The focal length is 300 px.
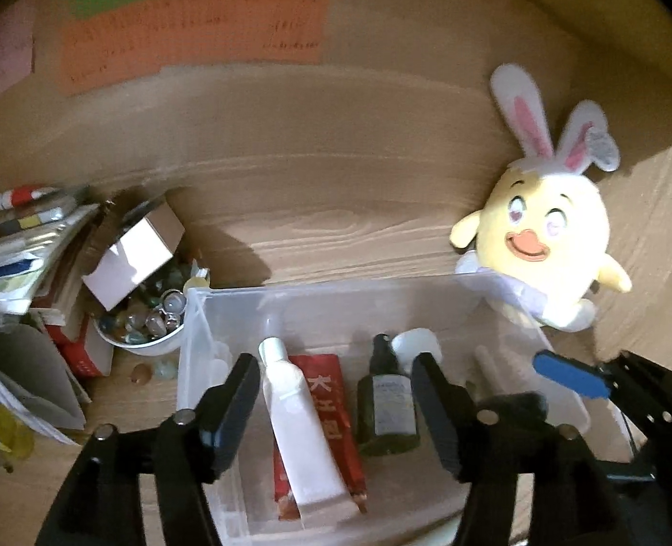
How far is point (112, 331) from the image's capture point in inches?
6.75

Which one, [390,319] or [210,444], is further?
[390,319]

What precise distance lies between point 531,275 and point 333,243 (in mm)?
204

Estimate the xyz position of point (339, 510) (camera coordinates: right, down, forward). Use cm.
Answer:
(0.2, 13.0, 12.3)

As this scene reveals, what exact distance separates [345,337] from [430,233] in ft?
0.582

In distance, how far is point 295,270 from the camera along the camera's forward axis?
0.316m

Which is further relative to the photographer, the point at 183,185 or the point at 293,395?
the point at 183,185

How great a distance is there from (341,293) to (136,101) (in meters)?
0.215

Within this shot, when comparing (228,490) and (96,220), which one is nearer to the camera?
(228,490)

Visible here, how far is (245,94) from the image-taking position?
18.4 centimetres

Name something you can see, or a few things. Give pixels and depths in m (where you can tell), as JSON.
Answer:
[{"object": "white tube", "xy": [296, 420], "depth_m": 0.172}, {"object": "dark green spray bottle", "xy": [387, 413], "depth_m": 0.173}, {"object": "clear plastic bin", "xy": [318, 292]}, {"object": "yellow bunny-eared plush", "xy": [541, 251], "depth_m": 0.226}, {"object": "small carton", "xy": [135, 256], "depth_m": 0.164}, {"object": "red packet", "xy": [337, 406], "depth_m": 0.199}]

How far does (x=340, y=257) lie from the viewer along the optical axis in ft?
1.062

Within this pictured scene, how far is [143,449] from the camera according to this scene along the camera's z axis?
6.2 centimetres

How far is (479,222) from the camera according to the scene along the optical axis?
316 millimetres

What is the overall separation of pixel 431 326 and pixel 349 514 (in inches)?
7.47

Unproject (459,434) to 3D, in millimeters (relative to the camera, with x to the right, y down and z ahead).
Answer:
(35, 45, 68)

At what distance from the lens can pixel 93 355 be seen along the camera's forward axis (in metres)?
0.165

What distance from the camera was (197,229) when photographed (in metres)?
0.245
